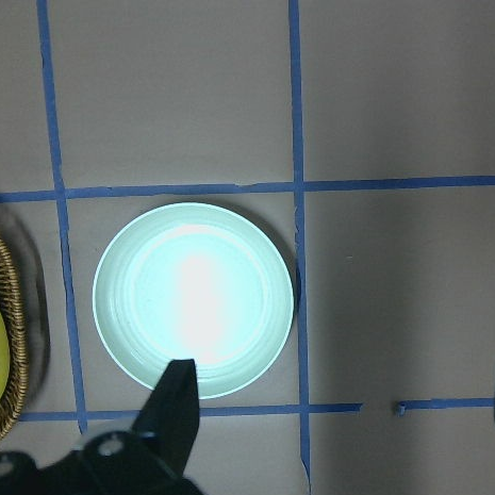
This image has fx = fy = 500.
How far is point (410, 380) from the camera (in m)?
0.53
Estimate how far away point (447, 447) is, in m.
0.54
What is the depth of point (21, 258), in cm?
50.2
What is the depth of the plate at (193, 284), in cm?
49.0
